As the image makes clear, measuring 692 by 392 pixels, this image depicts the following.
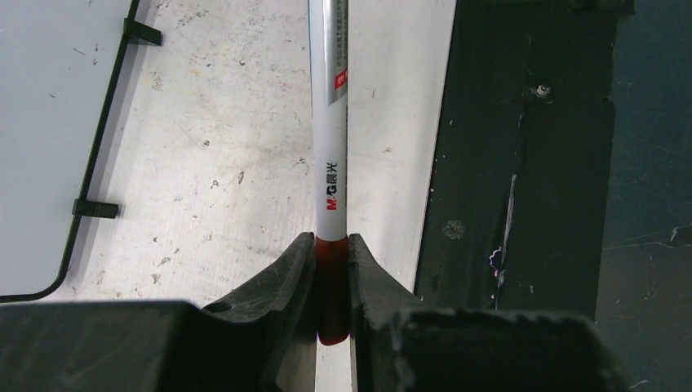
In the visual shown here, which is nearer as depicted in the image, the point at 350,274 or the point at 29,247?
the point at 350,274

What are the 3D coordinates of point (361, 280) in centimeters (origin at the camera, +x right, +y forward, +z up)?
(0.5, 9.2, -2.1)

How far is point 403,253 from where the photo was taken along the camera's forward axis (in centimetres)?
28.1

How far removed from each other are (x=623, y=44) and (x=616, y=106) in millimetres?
51

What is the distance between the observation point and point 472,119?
28.5 cm

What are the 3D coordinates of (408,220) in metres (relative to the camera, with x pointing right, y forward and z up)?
(0.052, 0.283, -0.016)

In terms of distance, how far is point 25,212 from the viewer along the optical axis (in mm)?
262

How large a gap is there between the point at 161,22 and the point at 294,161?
0.610 ft

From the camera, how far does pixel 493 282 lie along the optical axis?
27.1 cm

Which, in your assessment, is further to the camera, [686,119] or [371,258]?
[686,119]

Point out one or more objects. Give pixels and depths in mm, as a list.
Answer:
- marker (330, 131): 98 mm
- black strip (522, 163): 277 mm

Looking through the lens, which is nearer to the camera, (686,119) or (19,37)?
(19,37)

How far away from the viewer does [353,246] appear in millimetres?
121

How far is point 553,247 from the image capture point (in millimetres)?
268

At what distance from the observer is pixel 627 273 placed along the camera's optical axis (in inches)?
10.28

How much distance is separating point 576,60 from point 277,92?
24.7cm

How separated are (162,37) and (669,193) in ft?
1.449

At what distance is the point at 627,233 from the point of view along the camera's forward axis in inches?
10.39
